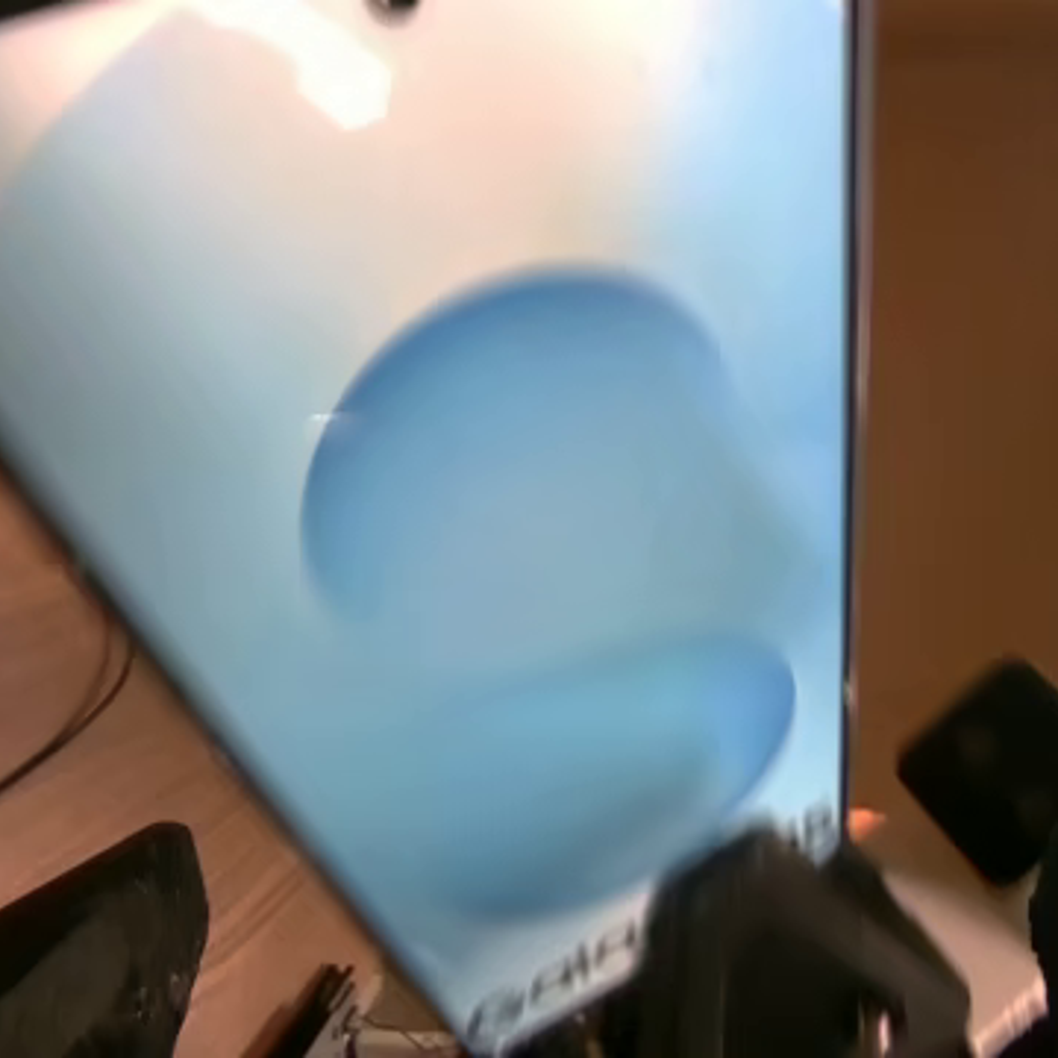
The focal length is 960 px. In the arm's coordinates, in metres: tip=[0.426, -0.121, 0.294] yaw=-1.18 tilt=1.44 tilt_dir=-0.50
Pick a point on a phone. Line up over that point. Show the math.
Phone: at (354, 277)
Spot straight below the gripper: (379, 860)
Offset right in the picture ~ -0.033 m
Offset up in the picture ~ 0.048 m
Picture right, in the arm's axes = (cos(yaw), sin(yaw)) = (cos(-1.18), sin(-1.18)) = (0.381, -0.925)
Picture up, in the arm's axes = (-sin(yaw), cos(yaw)) = (0.925, 0.381)
Move = offset right * picture right + offset up * picture up = -0.033 * (0.381, -0.925) + 0.048 * (0.925, 0.381) = (0.032, 0.049) m
Goal = tip + move = (0.426, -0.121) + (0.032, 0.049) = (0.458, -0.072) m
Length of the move = sqrt(0.032**2 + 0.049**2) = 0.059 m
Lined up before the move (within 0.02 m)? 0.059 >= 0.02, so no
